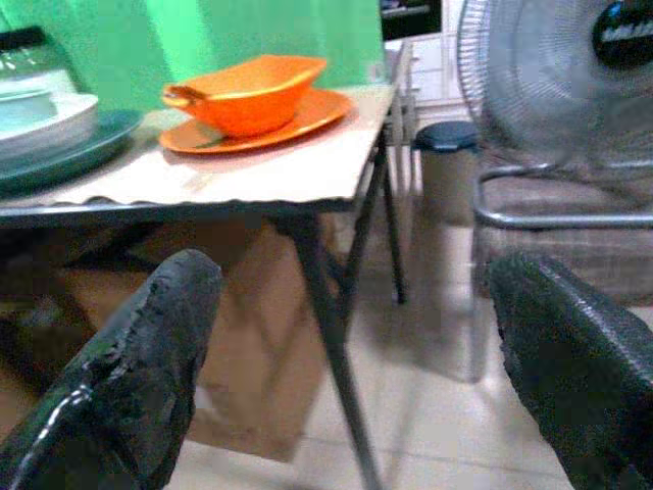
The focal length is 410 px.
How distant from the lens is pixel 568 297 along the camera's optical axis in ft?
0.238

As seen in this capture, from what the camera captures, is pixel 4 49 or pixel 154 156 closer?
pixel 154 156

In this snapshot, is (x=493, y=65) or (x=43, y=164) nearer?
(x=43, y=164)

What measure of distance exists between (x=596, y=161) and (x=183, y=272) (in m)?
0.886

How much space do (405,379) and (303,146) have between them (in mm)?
667

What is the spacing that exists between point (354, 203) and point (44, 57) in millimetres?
609

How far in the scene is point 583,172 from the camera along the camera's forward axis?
0.782m

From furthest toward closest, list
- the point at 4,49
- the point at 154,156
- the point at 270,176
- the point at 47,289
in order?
the point at 47,289
the point at 4,49
the point at 154,156
the point at 270,176

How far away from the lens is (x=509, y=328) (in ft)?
0.290

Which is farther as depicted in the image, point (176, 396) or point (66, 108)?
point (66, 108)

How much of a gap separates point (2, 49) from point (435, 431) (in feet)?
3.287

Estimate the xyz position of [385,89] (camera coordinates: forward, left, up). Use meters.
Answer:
(0.590, -0.083, 0.216)

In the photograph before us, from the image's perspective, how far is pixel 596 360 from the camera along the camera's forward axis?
2.49 inches

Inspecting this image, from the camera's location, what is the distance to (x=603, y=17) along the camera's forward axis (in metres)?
0.565

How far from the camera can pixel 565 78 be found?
2.040ft

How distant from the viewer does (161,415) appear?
0.067m

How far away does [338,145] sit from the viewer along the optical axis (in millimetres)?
430

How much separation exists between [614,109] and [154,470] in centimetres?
74.0

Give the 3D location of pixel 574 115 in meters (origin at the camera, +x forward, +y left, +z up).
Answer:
(0.657, -0.395, 0.199)

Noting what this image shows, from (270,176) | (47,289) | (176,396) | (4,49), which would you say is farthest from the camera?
(47,289)

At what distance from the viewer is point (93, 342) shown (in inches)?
2.47

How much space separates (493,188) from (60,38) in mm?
802

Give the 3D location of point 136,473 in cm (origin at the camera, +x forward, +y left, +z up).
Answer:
(6.4, 3.0, -3.6)
